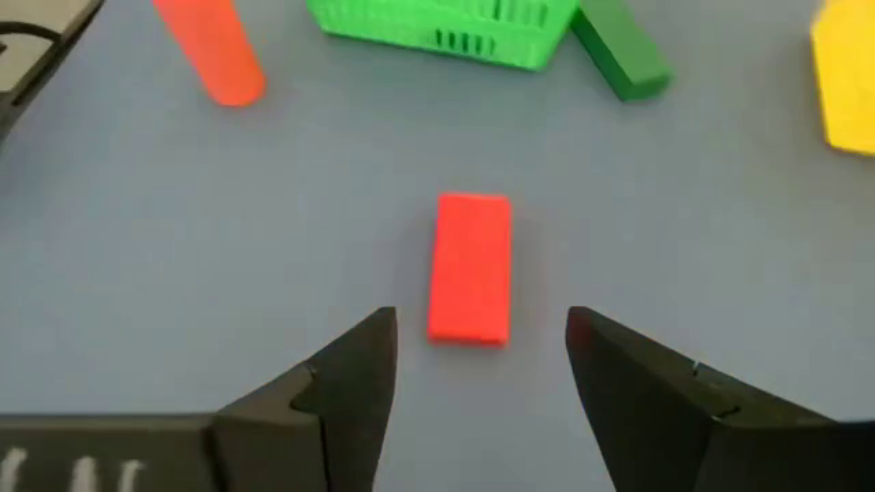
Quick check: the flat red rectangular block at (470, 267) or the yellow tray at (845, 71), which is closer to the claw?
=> The flat red rectangular block
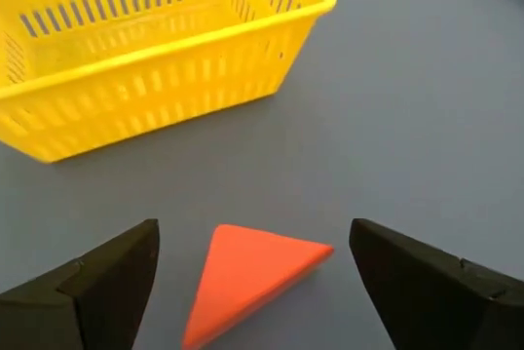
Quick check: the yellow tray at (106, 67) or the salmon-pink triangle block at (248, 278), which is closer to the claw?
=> The salmon-pink triangle block
